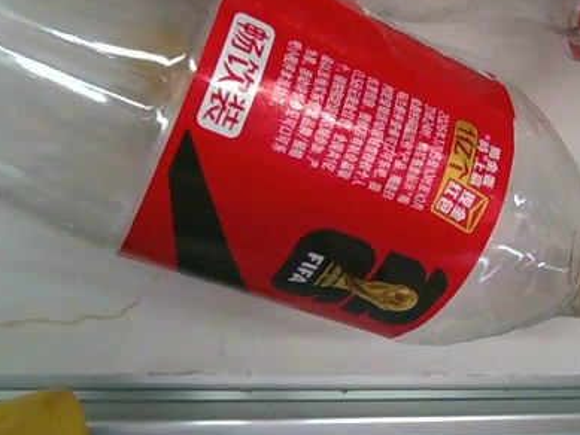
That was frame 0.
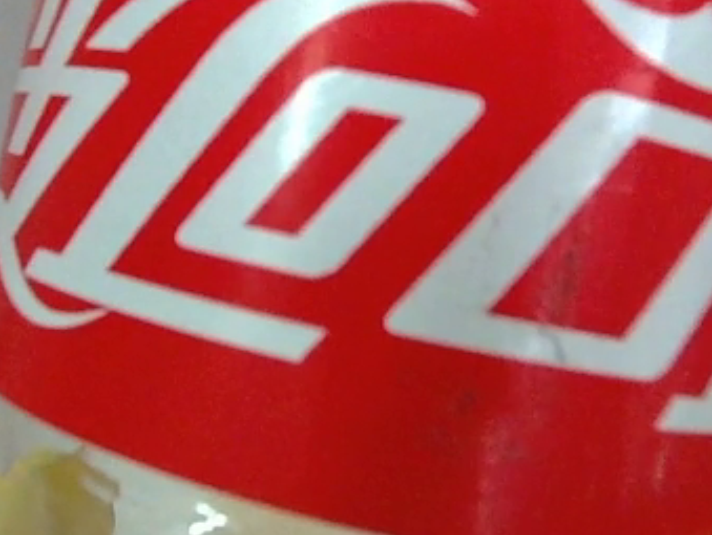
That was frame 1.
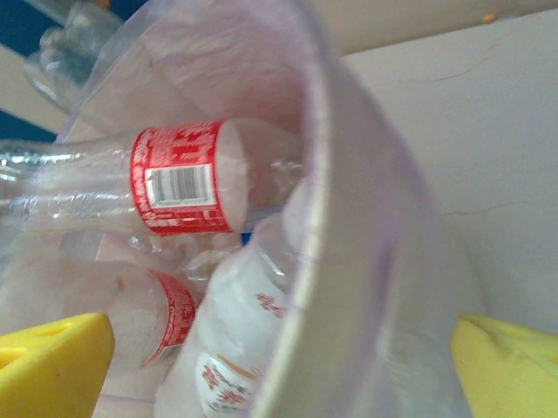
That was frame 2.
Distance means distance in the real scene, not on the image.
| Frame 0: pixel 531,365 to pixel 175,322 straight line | 13.4 cm |
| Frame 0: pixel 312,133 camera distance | 10.1 cm |
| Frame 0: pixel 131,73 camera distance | 15.9 cm |
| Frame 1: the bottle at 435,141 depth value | 5.1 cm |
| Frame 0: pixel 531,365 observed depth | 21.8 cm |
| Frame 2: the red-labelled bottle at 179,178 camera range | 16.3 cm |
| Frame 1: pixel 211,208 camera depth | 5.3 cm |
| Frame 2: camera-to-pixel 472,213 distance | 33.5 cm |
